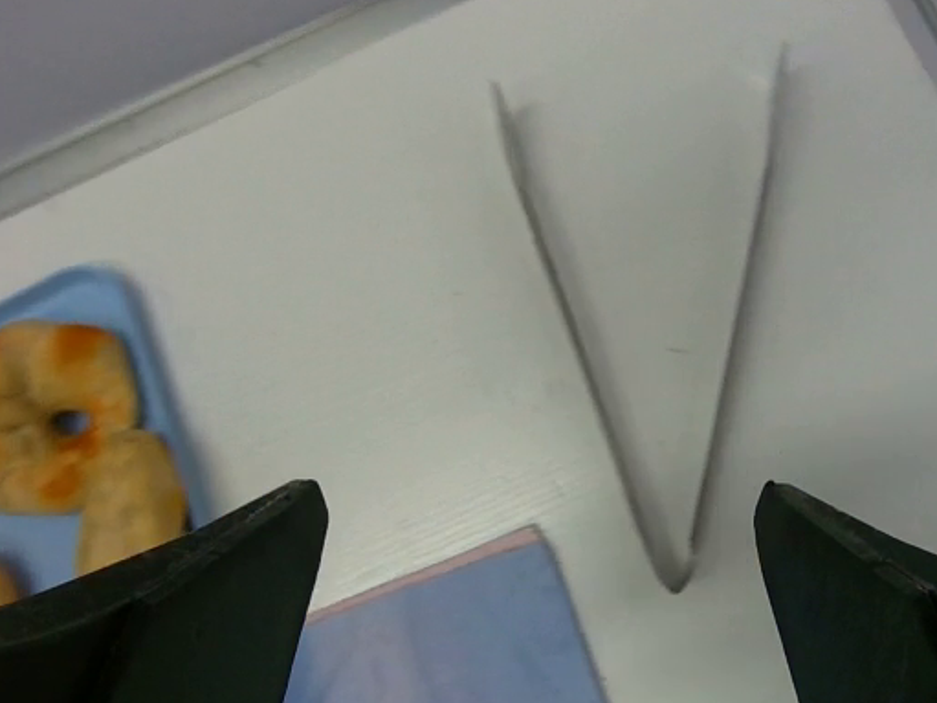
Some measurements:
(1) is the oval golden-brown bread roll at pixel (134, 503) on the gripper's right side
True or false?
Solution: False
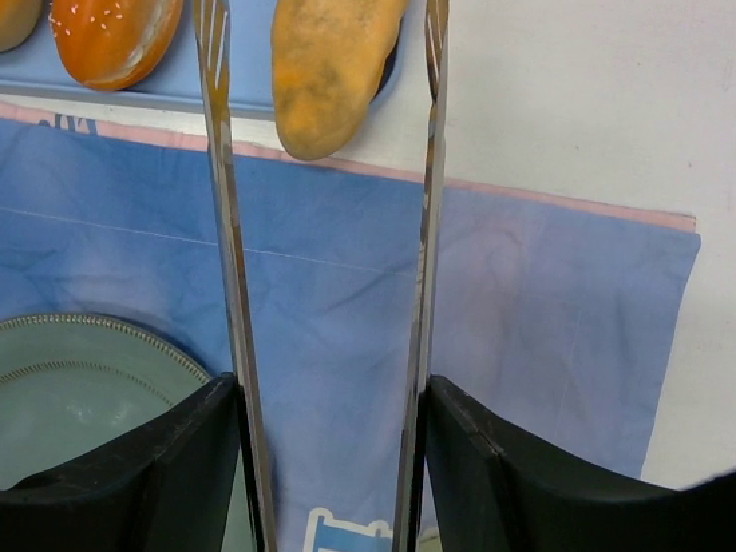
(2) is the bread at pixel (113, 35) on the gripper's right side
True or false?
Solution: False
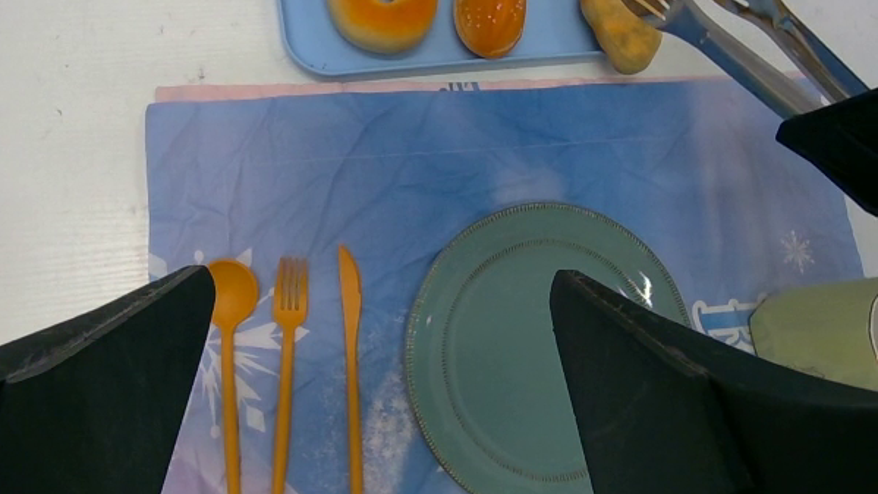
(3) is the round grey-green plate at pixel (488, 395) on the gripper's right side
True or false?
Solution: True
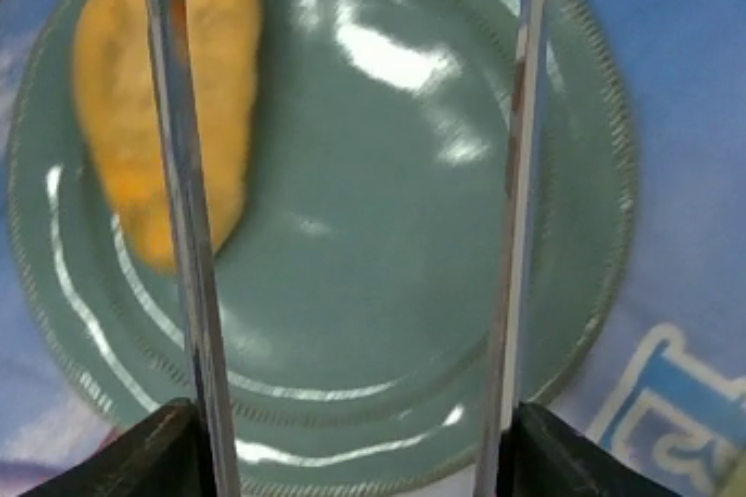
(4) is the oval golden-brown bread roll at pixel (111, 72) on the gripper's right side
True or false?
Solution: False
